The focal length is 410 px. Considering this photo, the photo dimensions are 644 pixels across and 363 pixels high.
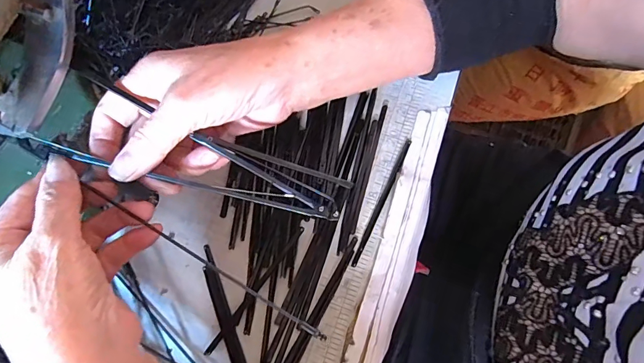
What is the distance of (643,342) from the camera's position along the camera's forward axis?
185mm

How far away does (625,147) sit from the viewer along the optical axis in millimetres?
240

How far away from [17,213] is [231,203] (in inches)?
4.84

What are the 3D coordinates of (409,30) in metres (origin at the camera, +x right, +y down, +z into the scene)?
(0.054, -0.093, 0.252)

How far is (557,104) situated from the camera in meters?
0.66

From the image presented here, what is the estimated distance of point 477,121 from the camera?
0.80 metres

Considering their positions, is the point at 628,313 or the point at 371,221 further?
the point at 371,221

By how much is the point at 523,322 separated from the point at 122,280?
0.862 feet

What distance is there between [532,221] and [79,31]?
36.4 centimetres

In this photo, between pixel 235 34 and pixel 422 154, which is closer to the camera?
pixel 422 154

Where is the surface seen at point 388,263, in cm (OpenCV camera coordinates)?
(4.4, 5.5, 27.1)

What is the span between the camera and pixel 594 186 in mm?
242

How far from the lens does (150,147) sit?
8.83 inches

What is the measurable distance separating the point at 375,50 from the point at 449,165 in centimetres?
24.5

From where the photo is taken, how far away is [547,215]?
267 mm

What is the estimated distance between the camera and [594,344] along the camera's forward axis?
8.14 inches

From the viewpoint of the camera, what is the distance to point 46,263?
18.2cm

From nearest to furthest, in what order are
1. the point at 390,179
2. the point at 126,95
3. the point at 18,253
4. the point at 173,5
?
1. the point at 18,253
2. the point at 126,95
3. the point at 390,179
4. the point at 173,5

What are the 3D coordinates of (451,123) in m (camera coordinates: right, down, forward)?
(0.263, -0.117, 0.824)

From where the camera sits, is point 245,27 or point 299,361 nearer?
point 299,361

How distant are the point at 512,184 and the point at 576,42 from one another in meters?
0.18

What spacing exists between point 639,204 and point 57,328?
0.28 m

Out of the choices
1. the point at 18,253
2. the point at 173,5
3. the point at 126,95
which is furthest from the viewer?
the point at 173,5
